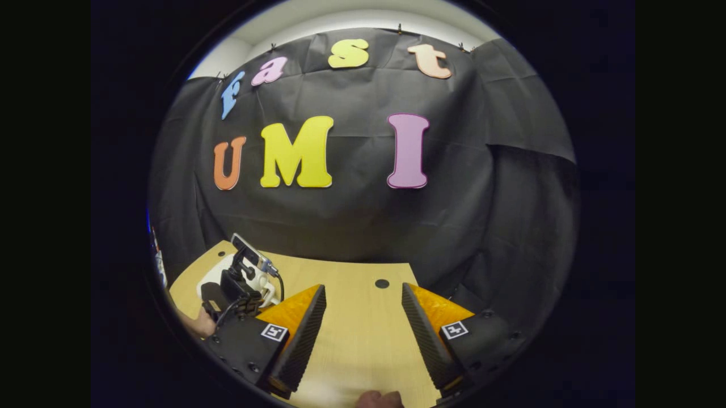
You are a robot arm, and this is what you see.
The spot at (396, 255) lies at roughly 79.9 cm from the camera.
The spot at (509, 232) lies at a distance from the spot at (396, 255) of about 59.8 cm.
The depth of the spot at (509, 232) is 64.8 cm.
